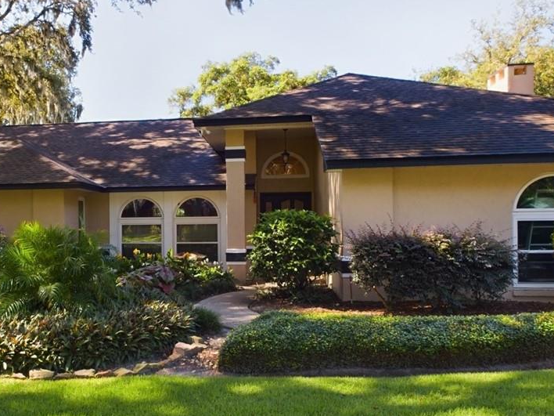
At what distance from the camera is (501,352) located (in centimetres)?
650

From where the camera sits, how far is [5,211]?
522 inches

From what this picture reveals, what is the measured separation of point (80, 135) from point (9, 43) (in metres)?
7.05

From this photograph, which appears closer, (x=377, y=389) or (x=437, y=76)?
(x=377, y=389)

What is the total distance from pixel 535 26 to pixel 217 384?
96.8 feet

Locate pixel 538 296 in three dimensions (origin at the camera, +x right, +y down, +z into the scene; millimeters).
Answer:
(4628, 1634, 10874)

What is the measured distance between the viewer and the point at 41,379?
5.35 m

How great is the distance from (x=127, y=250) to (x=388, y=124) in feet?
25.8

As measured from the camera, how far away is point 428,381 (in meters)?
5.60

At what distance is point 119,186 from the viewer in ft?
47.9

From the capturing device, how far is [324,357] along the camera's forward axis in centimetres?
613

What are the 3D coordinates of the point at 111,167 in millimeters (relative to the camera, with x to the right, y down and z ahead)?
(-5001, -1197, 15742)

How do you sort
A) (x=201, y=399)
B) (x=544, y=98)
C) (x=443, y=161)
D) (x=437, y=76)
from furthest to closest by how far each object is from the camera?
(x=437, y=76)
(x=544, y=98)
(x=443, y=161)
(x=201, y=399)

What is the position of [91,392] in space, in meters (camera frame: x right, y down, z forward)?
(-1.75, 1.74, 4.89)

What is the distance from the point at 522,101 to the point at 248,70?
880 inches

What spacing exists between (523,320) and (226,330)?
3.69m

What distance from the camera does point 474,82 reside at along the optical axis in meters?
31.1

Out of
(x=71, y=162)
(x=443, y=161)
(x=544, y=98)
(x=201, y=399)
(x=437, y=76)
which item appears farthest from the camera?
(x=437, y=76)

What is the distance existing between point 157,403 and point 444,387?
2680mm

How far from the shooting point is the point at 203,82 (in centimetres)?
3483

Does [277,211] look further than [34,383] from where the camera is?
Yes

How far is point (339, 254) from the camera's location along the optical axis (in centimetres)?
1069
